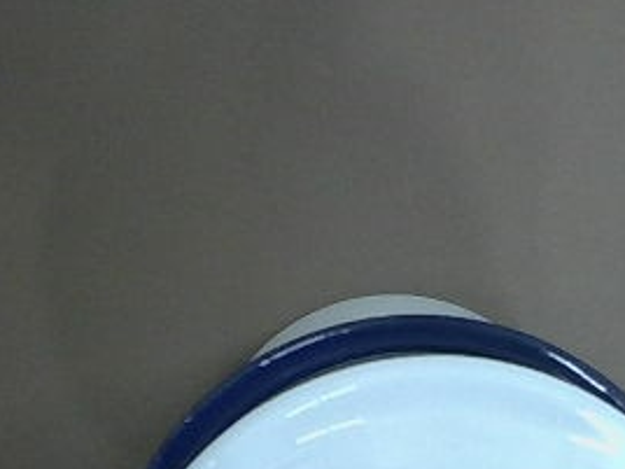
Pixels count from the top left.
From where the picture was taken, the spot at pixel <66, 390> is about 29.5 centimeters away.
As the crow flies, the spot at pixel <348, 115> to the spot at pixel <418, 101> is 1.9 centimeters.
The vector from the spot at pixel <8, 115> to the spot at pixel <605, 299> has a length of 16.7 centimeters.
Along the camera's viewing axis, the spot at pixel <348, 115> is 28.9 centimeters out.
The estimated distance from the spot at pixel <66, 390> to the spot at pixel <523, 185> is 13.4 centimeters.
The distance between the lens and the spot at pixel <605, 299> is 29.0 centimeters.
In this image, the depth of the spot at pixel <8, 115> is roughly 29.1 centimeters.
By my estimate, the spot at pixel <418, 101> is 28.8 centimeters from the camera.
